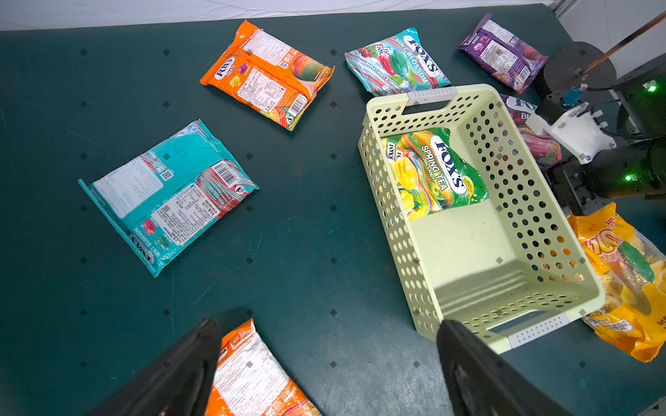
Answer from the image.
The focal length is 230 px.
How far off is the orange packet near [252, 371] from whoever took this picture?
Roughly 24.1 cm
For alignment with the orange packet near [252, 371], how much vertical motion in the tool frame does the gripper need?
Down by 16.8 cm
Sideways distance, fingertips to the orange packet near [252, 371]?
Left by 7.9 cm
